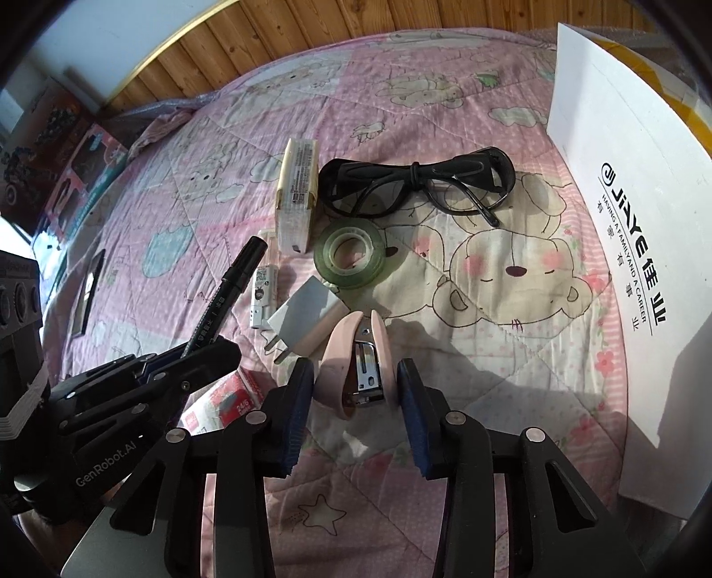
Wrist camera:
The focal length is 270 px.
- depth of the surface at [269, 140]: 29 centimeters.
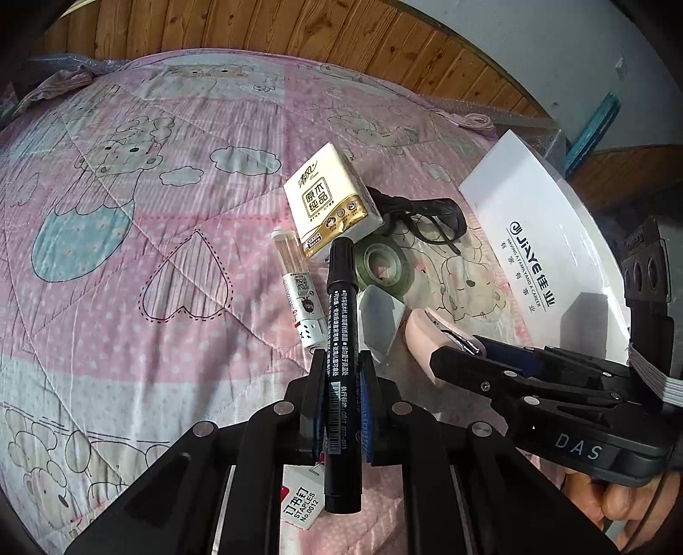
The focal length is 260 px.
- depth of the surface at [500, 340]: 22 centimeters.
